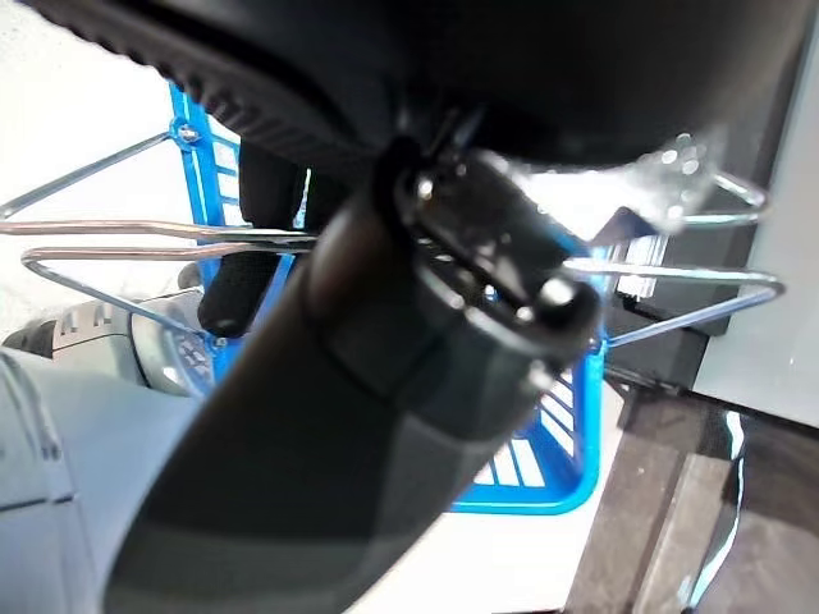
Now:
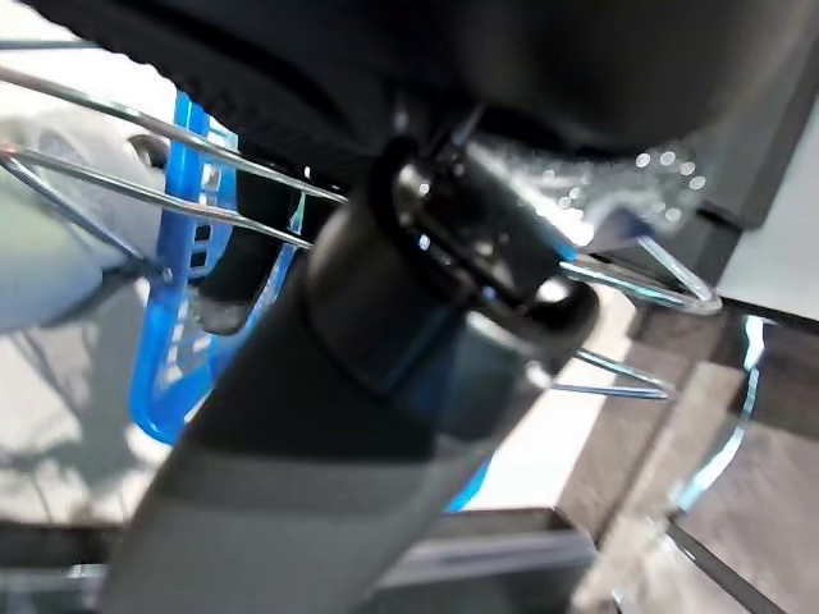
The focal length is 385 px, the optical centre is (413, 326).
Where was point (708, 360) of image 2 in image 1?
[696, 451]
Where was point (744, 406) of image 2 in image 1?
[737, 496]
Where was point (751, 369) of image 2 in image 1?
[738, 459]
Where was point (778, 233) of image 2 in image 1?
[740, 339]
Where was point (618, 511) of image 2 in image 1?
[631, 610]
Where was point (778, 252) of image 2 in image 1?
[743, 355]
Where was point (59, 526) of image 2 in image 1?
out of view
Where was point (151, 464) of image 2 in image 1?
hidden
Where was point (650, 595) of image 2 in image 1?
out of view
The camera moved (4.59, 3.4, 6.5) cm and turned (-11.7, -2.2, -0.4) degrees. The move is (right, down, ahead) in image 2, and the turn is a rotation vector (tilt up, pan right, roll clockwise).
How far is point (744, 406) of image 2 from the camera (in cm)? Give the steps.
Match in image 1: (737, 496)
Lens distortion: small
With the camera's turn undone = (737, 496) rotated by (11.7, 2.2, 0.4) degrees = (739, 415)
Parallax in y = 415 − 406 = 9 px, too small to triangulate
Depth by eye ≈ 82.6 cm
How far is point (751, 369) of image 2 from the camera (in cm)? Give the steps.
Match in image 1: (738, 459)
Lens distortion: small
With the camera's turn undone = (738, 459) rotated by (11.7, 2.2, 0.4) degrees = (747, 381)
Parallax in y = 381 − 369 = 12 px
Pixels from centre = 381 − 326 = 55 px
Depth = (focal length × move down − pixels from centre × move ahead) / parallax = (385 × 3.4 − 55 × 6.5) / 12 = (1309 − 357.5) / 12 = 951.5 / 12 = 79.3 cm
